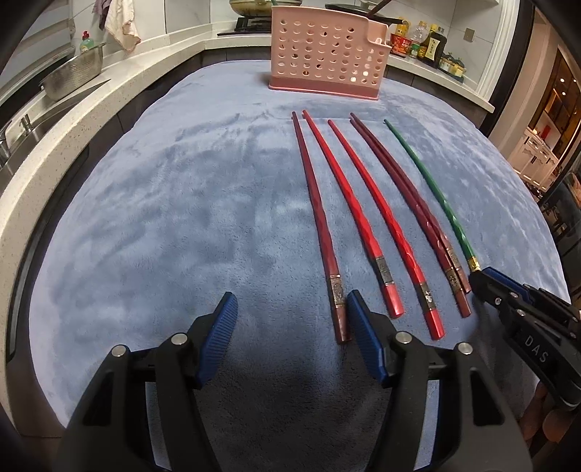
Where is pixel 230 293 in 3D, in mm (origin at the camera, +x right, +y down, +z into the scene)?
(-32, 31, 113)

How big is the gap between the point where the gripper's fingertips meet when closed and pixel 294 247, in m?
0.029

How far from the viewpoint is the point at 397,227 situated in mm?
150

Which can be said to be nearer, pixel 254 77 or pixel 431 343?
pixel 431 343

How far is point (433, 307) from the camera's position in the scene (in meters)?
0.117

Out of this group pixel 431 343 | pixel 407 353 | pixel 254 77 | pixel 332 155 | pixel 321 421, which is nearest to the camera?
pixel 407 353

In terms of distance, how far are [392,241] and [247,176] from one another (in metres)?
0.120

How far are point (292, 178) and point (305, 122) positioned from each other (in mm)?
100

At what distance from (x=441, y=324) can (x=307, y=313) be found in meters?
0.089

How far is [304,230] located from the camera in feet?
0.483

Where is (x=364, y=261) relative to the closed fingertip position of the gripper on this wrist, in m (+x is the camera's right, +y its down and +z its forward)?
(0.048, -0.018, 0.007)

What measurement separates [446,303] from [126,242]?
0.750ft

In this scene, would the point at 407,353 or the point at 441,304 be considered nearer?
the point at 407,353

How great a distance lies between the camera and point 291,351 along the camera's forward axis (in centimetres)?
10.6

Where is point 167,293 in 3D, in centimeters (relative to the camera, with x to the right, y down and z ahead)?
(-7.3, 3.4, 11.5)

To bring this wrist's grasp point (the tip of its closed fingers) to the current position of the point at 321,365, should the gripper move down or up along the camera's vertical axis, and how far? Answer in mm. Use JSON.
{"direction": "down", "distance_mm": 33}

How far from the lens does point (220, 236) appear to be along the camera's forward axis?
138mm

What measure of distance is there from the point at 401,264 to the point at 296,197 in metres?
0.089

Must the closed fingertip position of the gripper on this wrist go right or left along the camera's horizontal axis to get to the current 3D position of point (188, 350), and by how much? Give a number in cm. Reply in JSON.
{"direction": "left", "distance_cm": 3.8}

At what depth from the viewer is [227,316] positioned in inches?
3.94

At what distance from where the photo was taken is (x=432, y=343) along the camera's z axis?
10.8cm

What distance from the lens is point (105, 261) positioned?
0.116 meters

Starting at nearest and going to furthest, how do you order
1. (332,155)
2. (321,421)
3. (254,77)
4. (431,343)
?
1. (321,421)
2. (431,343)
3. (332,155)
4. (254,77)

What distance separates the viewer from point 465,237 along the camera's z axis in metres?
0.153

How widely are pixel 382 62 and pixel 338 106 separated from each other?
12.3 cm

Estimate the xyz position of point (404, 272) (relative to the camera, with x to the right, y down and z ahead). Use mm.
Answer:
(76, 25, 135)

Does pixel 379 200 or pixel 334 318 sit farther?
pixel 379 200
